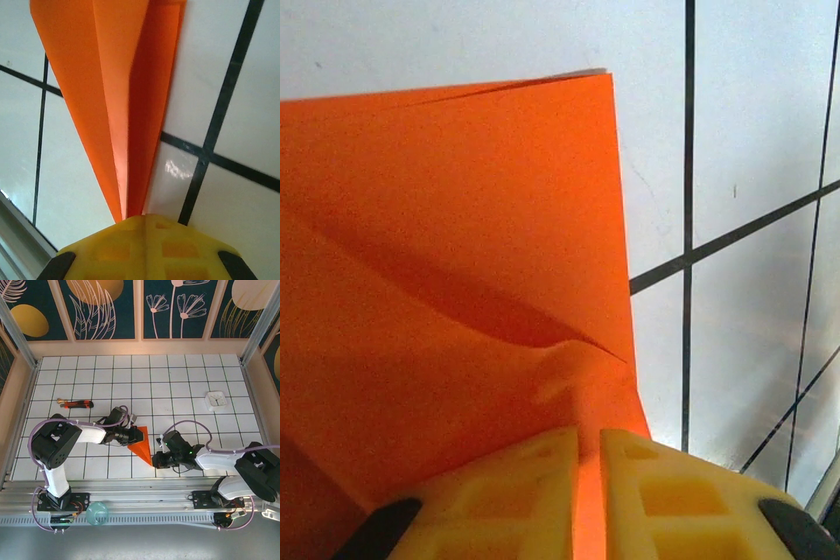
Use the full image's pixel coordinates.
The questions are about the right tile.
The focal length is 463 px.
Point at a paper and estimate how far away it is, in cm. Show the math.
Position in the image: (419, 255)
Endpoints: (427, 90), (427, 478)
Apparent size = 478 - 90 = 388 px
Physical size ≈ 5.7 cm
Depth = focal length × physical size / apparent size = 463 × 5.7 / 388 = 6.8 cm
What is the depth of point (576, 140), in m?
0.081
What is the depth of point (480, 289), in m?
0.073
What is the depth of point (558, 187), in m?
0.080
